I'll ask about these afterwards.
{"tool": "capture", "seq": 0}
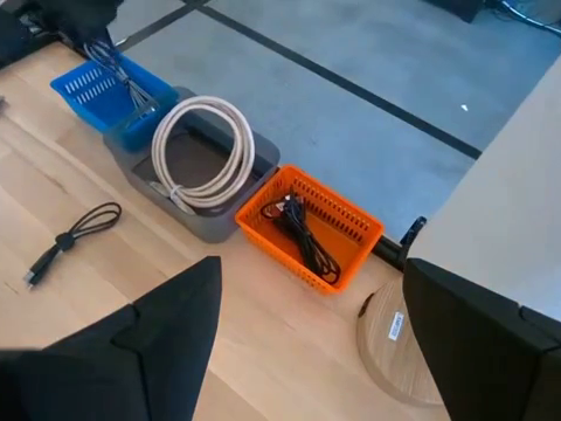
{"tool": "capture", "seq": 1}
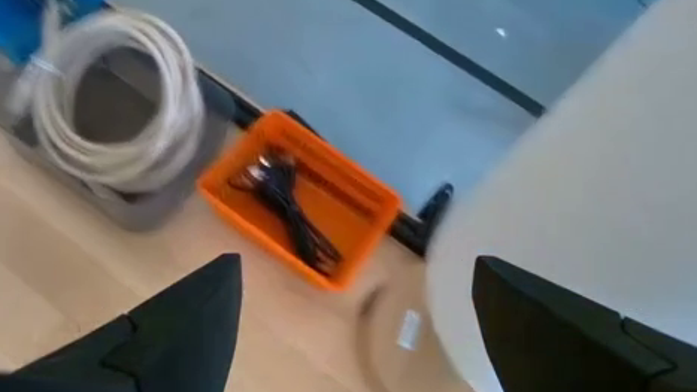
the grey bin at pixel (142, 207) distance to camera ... 41.6 centimeters
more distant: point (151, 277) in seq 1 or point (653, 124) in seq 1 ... point (151, 277) in seq 1
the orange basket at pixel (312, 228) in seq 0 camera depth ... 51.5 centimeters
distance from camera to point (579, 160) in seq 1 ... 19.0 centimeters
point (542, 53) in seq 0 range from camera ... 229.3 centimeters
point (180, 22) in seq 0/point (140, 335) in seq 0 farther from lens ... point (180, 22) in seq 0
